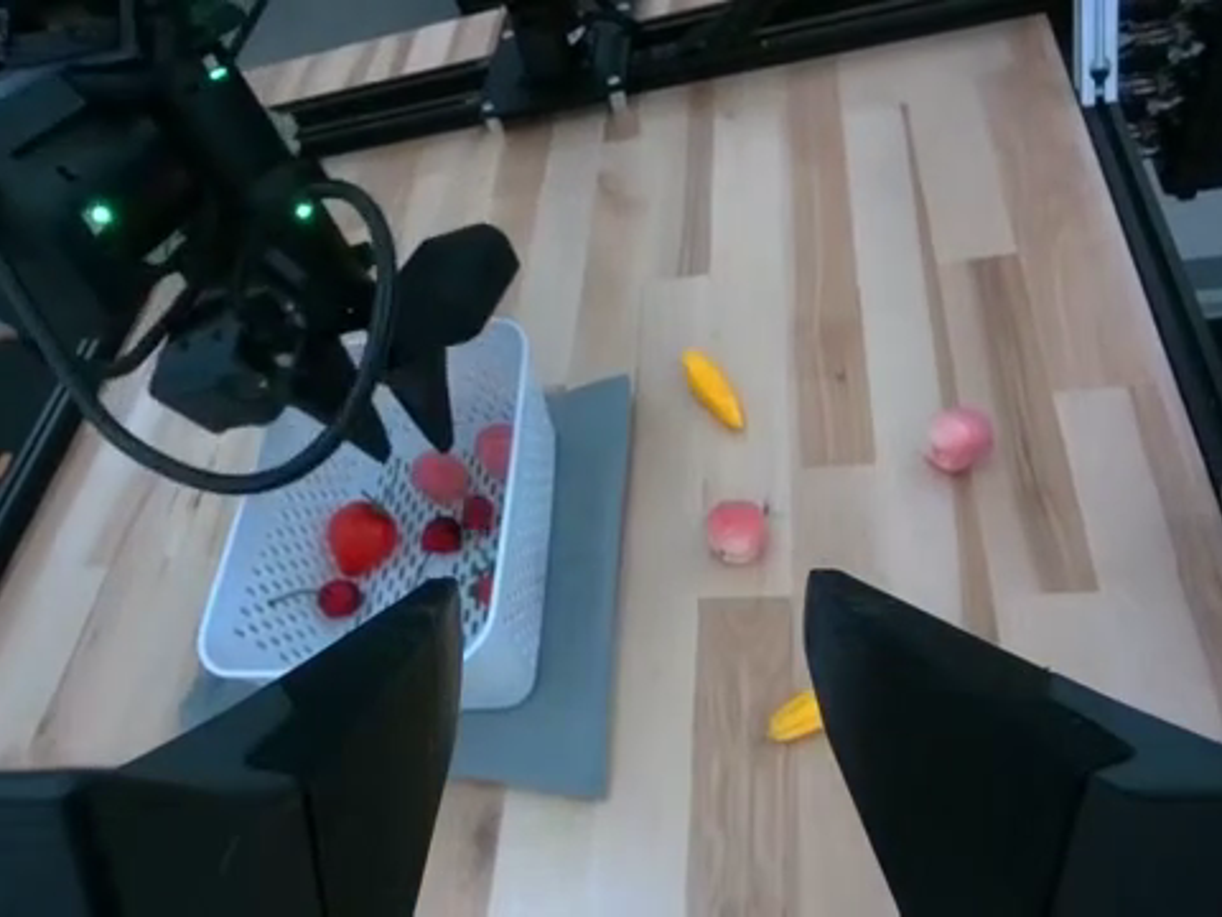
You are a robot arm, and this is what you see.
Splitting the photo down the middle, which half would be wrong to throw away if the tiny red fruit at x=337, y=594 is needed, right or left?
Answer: Left
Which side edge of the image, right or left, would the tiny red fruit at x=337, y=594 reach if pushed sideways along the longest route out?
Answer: Right
